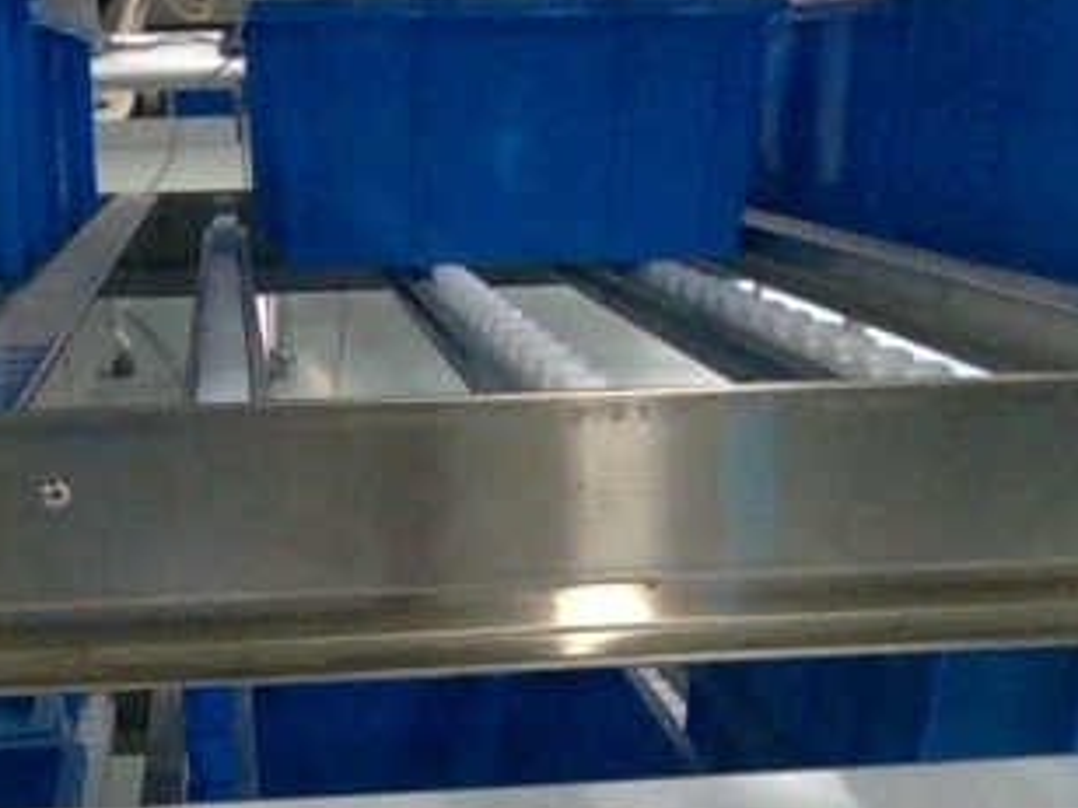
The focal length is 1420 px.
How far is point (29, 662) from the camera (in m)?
0.479
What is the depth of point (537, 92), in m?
0.912
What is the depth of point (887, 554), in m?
0.494
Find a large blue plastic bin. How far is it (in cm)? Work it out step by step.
Pixel: (481, 127)
Endpoints: (255, 132), (755, 124)
Size in pixels = √((755 - 255)² + (132 - 124)²) = 500 px
Real size ≈ 33.0 cm
Depth = focal length × real size / size in pixels = 1420 × 33.0 / 500 = 93.7 cm
